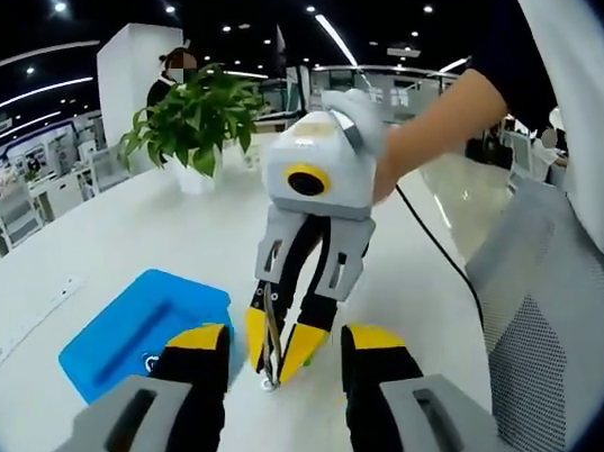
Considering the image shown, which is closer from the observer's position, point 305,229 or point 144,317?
point 305,229

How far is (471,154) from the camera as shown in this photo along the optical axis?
13.264 feet

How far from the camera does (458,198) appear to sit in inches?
105.69

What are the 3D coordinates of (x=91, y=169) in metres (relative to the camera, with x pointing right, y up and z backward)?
(-2.026, 0.544, -1.578)

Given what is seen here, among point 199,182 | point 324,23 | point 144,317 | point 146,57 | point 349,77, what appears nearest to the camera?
point 144,317

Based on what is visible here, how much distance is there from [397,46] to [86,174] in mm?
6227

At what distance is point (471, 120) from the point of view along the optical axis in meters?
0.178

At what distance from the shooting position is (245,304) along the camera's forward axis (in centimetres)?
26.2

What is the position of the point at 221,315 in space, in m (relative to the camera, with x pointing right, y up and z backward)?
(-0.074, -0.084, -0.201)

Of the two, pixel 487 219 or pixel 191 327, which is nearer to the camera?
pixel 191 327

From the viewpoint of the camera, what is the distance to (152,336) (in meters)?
0.204

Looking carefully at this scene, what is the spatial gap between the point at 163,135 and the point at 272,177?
1.521ft

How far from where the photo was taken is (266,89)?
5.011m

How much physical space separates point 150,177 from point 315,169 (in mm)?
996

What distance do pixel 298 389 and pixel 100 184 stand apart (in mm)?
2623

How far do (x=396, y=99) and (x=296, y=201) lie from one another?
609.9 cm

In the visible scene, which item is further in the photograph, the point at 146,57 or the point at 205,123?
the point at 146,57

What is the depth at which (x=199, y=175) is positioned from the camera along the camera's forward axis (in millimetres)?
584

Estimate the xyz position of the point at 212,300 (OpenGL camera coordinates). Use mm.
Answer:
(-87, -74, -214)

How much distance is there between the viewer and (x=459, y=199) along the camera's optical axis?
104.71 inches

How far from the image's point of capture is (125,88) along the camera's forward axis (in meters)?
2.002

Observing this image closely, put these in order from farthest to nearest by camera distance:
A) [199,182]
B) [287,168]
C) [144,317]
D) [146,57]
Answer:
1. [146,57]
2. [199,182]
3. [144,317]
4. [287,168]

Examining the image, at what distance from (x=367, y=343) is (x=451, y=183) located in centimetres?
389.0
